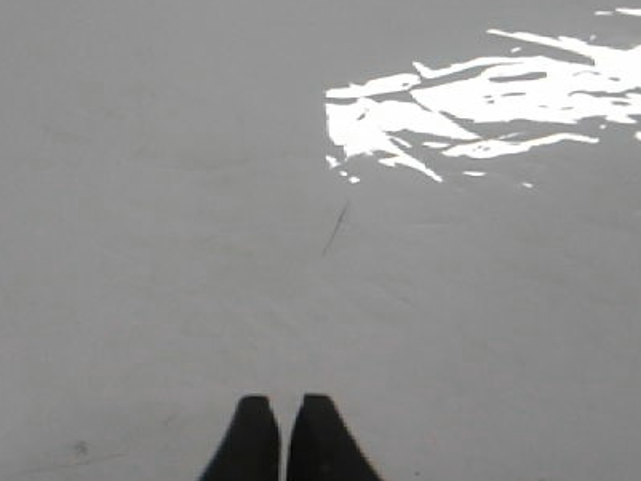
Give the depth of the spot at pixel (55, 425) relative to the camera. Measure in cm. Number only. 20.0
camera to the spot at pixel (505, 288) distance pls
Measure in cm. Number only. 21.1
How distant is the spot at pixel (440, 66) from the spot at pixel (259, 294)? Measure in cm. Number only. 8.7
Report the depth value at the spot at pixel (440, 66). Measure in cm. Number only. 23.5
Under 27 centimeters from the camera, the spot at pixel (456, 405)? yes
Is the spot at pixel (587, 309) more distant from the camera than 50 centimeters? no
